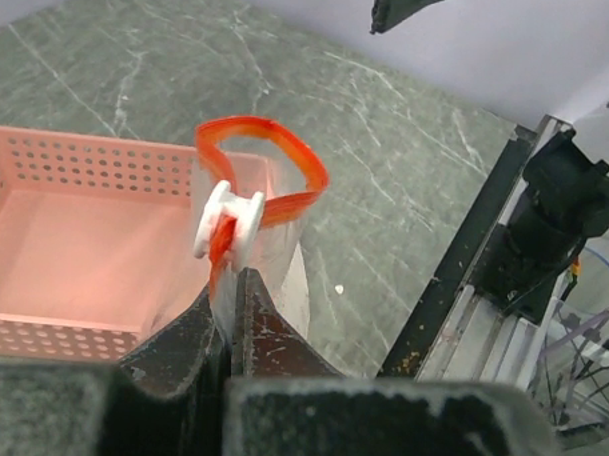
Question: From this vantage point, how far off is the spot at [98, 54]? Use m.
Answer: approximately 0.728 metres

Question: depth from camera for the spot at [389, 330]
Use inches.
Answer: approximately 20.4 inches

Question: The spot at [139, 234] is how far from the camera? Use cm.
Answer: approximately 53.4 centimetres

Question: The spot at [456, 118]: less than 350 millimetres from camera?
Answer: no

